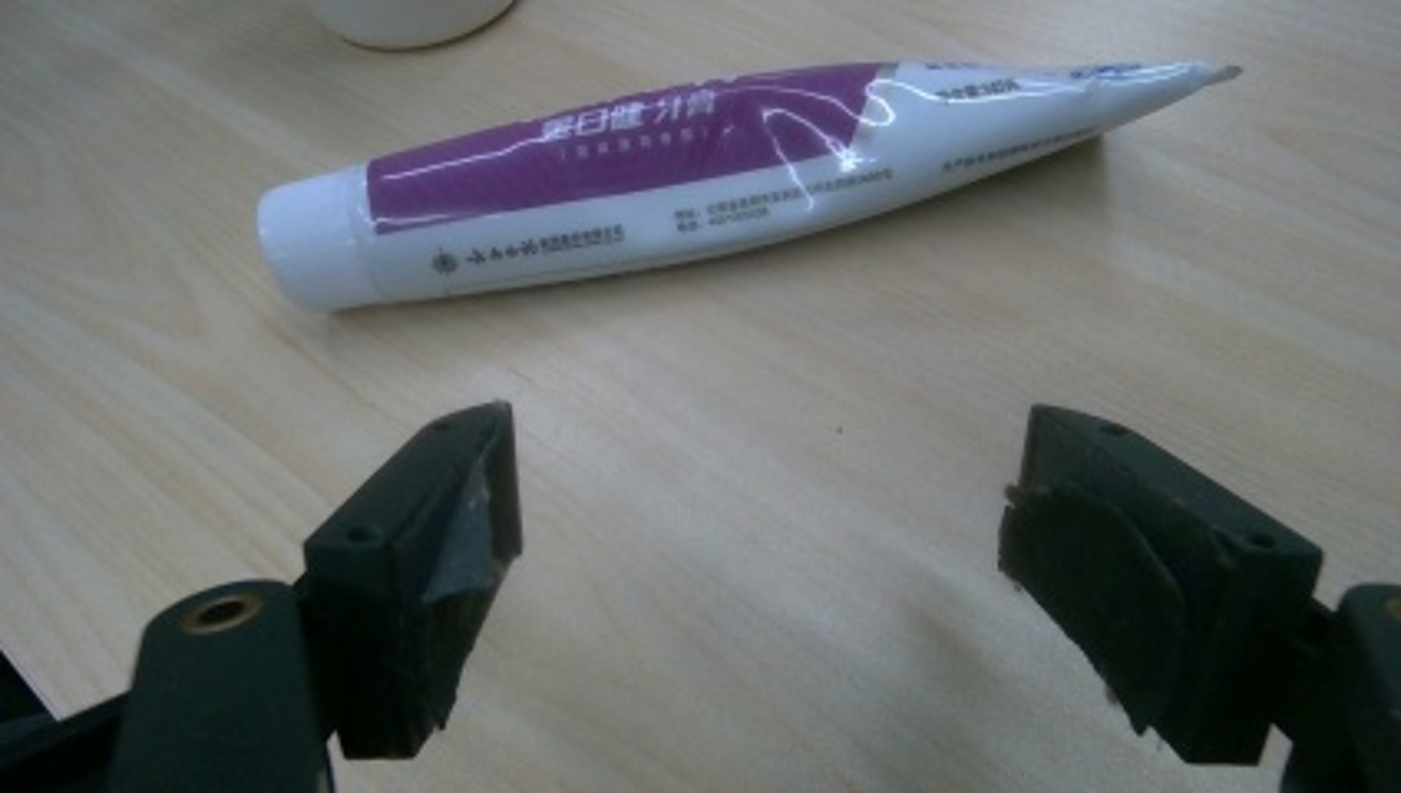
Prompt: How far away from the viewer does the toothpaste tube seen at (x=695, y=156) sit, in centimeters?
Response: Roughly 14.8 cm

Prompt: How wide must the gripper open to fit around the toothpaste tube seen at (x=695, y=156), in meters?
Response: Roughly 0.034 m

